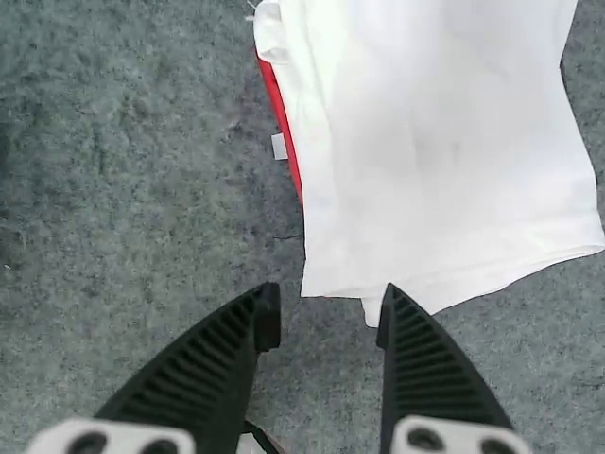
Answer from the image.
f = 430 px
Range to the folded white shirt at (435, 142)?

19.4cm.

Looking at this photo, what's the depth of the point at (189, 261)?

26.0cm.

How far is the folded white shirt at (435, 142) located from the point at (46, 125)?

21.3cm.

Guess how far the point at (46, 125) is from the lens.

24.2cm.

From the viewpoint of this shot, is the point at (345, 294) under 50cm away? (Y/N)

Y.

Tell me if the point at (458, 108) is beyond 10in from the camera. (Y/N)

N.

